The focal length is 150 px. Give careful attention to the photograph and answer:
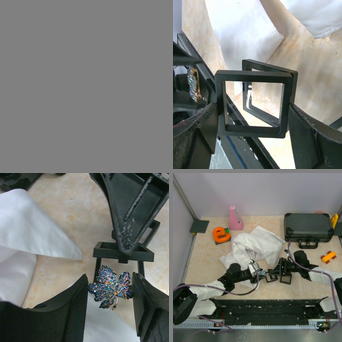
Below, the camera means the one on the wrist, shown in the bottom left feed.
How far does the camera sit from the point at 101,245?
200mm

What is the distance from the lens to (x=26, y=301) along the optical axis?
27.2 centimetres

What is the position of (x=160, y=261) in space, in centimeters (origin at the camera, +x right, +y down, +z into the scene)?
(13.6, 0.7, 25.4)

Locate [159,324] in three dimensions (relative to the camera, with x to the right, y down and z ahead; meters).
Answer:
(0.033, 0.030, 0.062)

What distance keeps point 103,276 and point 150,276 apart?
0.141m

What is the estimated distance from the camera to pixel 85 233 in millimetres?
314

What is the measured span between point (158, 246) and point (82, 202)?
0.200 m

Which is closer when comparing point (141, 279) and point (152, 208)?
point (141, 279)

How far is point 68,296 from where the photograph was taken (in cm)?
9.3

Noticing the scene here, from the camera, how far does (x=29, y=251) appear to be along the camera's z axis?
0.211 meters

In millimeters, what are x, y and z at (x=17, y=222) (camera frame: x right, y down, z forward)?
(-86, -46, 219)

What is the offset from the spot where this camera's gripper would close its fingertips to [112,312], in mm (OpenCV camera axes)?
(16, 66, 84)

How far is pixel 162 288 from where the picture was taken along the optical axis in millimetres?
232

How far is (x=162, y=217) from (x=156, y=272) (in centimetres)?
12.8

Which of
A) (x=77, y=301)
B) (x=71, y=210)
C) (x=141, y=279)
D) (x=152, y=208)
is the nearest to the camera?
(x=77, y=301)

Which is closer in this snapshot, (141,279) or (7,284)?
(141,279)

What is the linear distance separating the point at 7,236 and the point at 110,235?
177mm

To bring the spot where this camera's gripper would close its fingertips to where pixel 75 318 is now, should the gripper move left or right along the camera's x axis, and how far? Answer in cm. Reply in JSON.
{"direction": "left", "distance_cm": 3.3}

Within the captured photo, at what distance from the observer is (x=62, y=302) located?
0.083 metres

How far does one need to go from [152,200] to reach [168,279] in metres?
0.151

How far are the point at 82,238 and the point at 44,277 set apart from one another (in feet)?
0.333

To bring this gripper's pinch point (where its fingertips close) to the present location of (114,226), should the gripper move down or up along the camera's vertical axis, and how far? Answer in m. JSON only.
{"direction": "up", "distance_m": 0.053}

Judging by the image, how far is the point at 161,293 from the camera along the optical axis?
0.090m

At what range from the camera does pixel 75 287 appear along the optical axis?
4.27 inches

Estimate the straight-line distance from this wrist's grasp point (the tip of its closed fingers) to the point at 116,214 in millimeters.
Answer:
64

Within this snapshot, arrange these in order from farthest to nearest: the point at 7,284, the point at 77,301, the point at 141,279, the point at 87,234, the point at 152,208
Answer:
1. the point at 87,234
2. the point at 7,284
3. the point at 152,208
4. the point at 141,279
5. the point at 77,301

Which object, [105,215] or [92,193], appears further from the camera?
[92,193]
